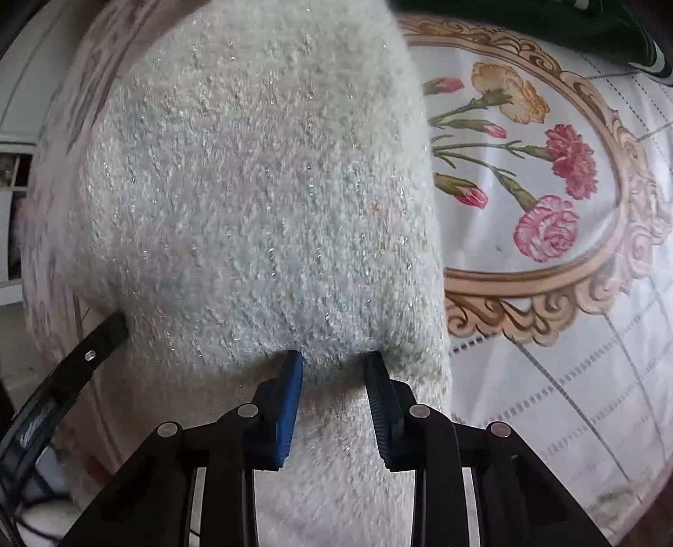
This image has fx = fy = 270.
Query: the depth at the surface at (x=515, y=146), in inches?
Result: I'd say 5.2 in.
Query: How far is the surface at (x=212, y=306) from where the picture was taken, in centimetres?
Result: Looks like 11.2 cm.
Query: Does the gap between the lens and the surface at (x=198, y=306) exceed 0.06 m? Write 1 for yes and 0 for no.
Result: 1
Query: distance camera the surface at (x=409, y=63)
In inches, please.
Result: 5.3 in or so.
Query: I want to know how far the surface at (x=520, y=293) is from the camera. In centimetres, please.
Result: Depth: 13.5 cm.
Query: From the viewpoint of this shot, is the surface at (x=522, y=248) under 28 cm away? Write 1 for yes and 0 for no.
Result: 1
